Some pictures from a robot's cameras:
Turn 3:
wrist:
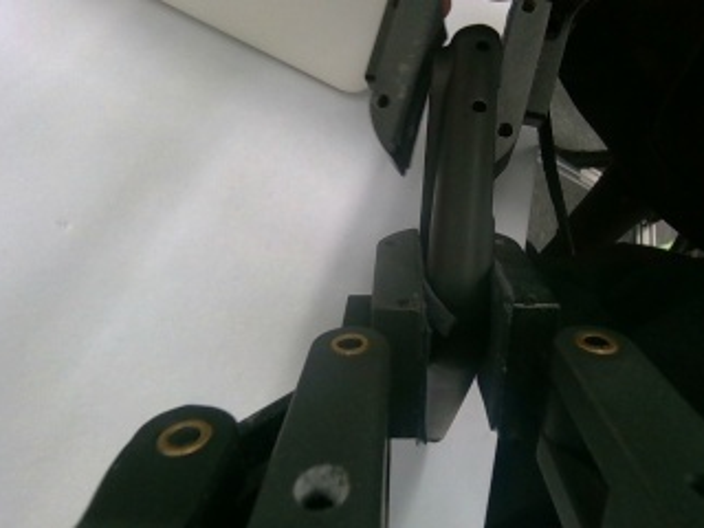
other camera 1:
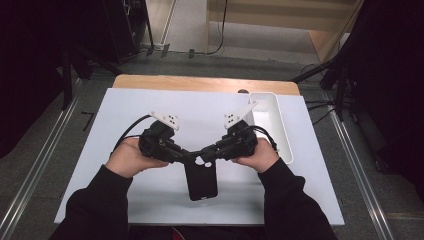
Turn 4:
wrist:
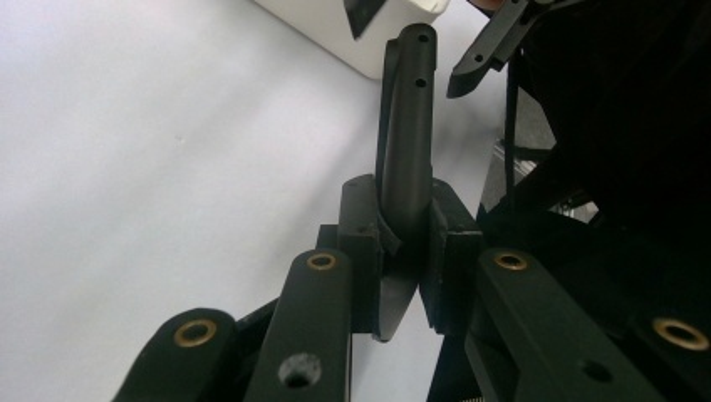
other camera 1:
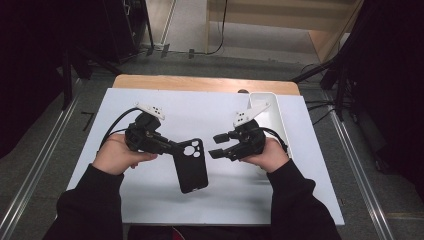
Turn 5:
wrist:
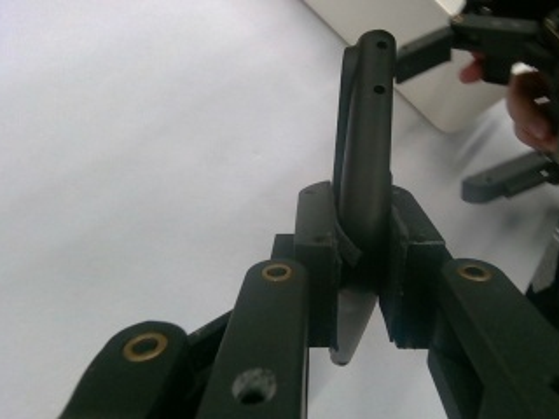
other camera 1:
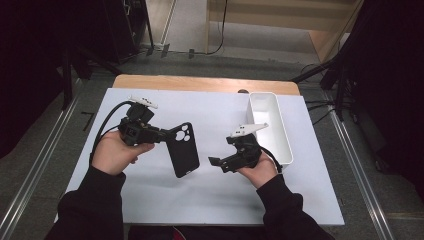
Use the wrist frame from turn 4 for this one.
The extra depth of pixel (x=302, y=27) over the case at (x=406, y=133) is 9 inches.
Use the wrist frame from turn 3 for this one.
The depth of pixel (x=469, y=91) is 4 inches.
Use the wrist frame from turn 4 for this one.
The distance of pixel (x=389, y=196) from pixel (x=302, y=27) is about 12 inches.
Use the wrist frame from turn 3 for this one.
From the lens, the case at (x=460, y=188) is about 4 inches away.
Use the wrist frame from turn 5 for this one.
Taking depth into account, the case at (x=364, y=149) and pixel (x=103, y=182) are 9 inches apart.
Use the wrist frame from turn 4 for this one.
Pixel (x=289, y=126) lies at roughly 12 inches from the camera.
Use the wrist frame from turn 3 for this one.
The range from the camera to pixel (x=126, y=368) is 9 inches.
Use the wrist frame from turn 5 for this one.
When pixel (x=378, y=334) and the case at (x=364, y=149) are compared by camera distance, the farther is pixel (x=378, y=334).
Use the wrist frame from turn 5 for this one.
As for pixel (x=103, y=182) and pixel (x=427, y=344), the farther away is pixel (x=103, y=182).
